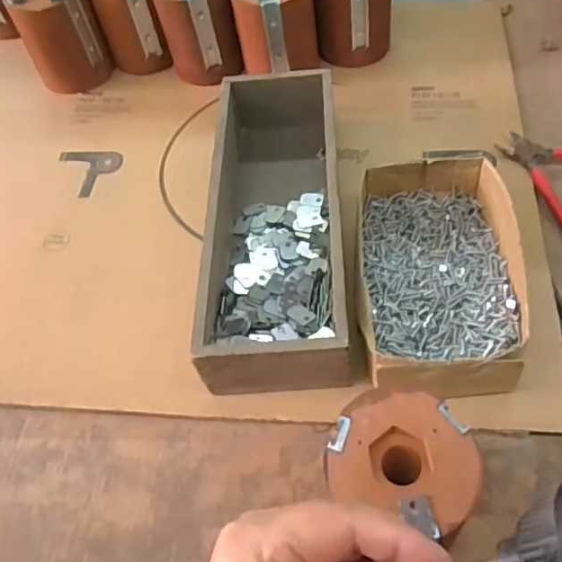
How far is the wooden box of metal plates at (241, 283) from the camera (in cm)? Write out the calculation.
Opposite edges: (253, 77), (272, 391)
Physical size ≈ 25.6 cm
Apparent size = √((272 - 253)² + (391 - 77)²) = 315 px
Focal length ≈ 580 px
Distance from the camera = focal length × physical size / apparent size = 580 × 25.6 / 315 = 47.1 cm
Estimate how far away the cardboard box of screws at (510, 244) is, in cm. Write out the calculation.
Opposite edges: (445, 158), (445, 399)
Physical size ≈ 17.9 cm
Apparent size = 399 - 158 = 241 px
Distance from the camera = focal length × physical size / apparent size = 580 × 17.9 / 241 = 43.1 cm
